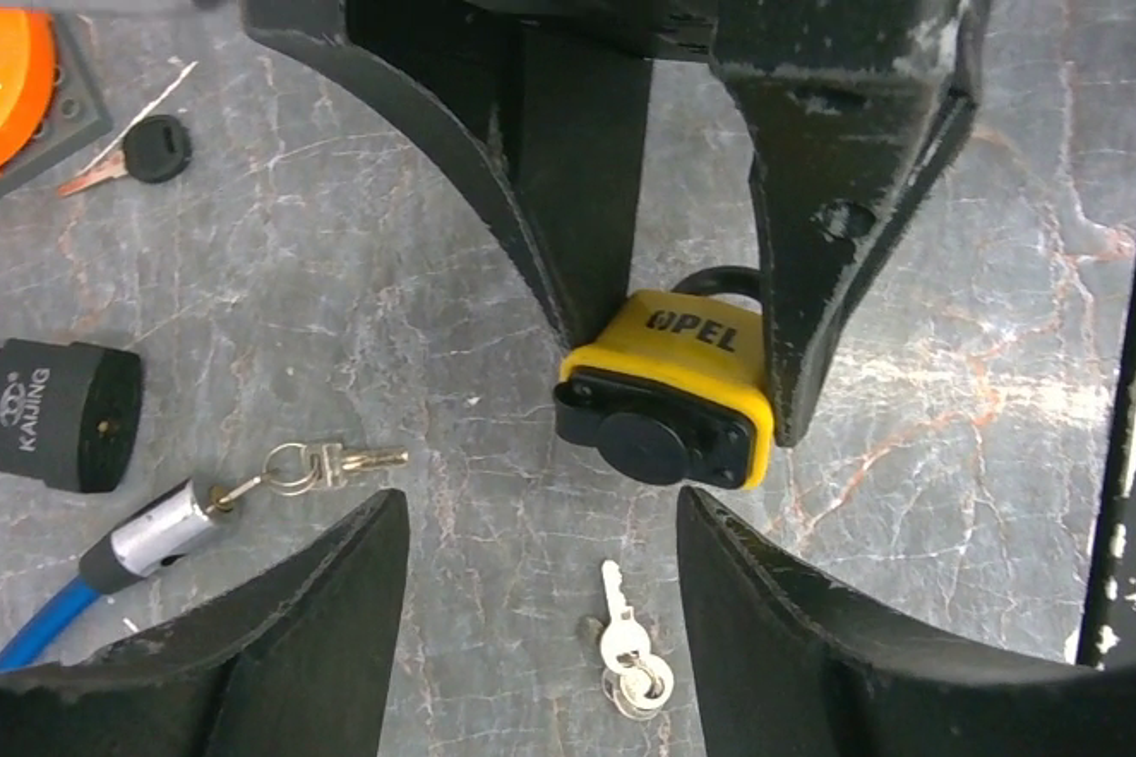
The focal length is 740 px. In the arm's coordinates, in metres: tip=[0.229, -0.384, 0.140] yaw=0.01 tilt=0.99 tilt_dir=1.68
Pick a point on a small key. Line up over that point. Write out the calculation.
Small key: at (151, 154)
Where the gripper would land: (599, 495)
Error right in the image ≈ -0.179 m
Error up in the image ≈ 0.140 m
Image right, in the arm's axes = (cos(yaw), sin(yaw)) = (cos(0.01), sin(0.01)) = (1.000, 0.010)
Image up, in the arm's axes = (-sin(yaw), cos(yaw)) = (-0.010, 1.000)
Move = error right × image right + error up × image up = -0.179 × (1.000, 0.010) + 0.140 × (-0.010, 1.000) = (-0.180, 0.138) m
Target = tip + move = (0.229, -0.384) + (-0.180, 0.138) = (0.049, -0.246) m
Distance to move = √((-0.180)² + 0.138²) = 0.227 m
Already lined up (within 0.02 m)? 0.227 ≥ 0.02, so no
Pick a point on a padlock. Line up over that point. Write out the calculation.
Padlock: at (65, 389)
Where the gripper would land: (599, 495)
Error right in the image ≈ -0.195 m
Error up in the image ≈ 0.041 m
Image right, in the arm's axes = (cos(yaw), sin(yaw)) = (cos(0.01), sin(0.01)) = (1.000, 0.010)
Image up, in the arm's axes = (-sin(yaw), cos(yaw)) = (-0.010, 1.000)
Move = error right × image right + error up × image up = -0.195 × (1.000, 0.010) + 0.041 × (-0.010, 1.000) = (-0.195, 0.039) m
Target = tip + move = (0.229, -0.384) + (-0.195, 0.039) = (0.034, -0.345) m
Distance to move = √((-0.195)² + 0.039²) = 0.199 m
Already lined up (within 0.02 m)? 0.199 ≥ 0.02, so no
